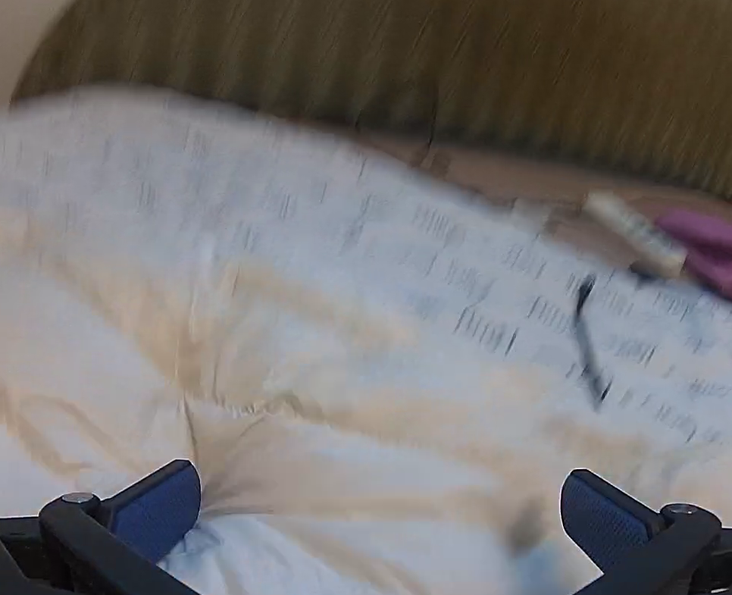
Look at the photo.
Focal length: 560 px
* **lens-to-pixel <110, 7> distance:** 28.0 inches
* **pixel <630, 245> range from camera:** 26.8 inches
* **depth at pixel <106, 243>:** 13.4 inches
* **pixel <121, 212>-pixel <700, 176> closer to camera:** pixel <121, 212>
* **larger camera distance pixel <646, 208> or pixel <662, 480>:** pixel <646, 208>
